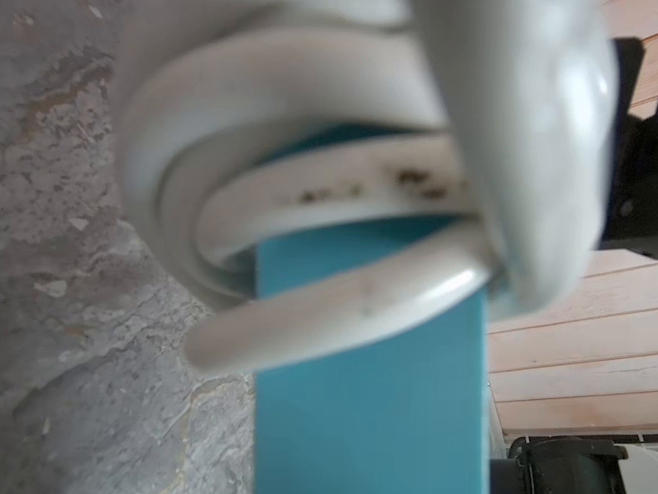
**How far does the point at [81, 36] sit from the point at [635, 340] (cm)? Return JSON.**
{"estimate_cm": 72.3}

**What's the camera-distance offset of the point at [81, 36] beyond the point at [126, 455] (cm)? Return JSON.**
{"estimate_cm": 2.1}

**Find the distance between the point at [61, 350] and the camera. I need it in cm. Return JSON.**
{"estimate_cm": 10.5}

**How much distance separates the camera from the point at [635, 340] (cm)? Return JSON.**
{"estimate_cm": 53.7}

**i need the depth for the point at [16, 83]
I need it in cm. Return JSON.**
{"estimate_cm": 11.3}

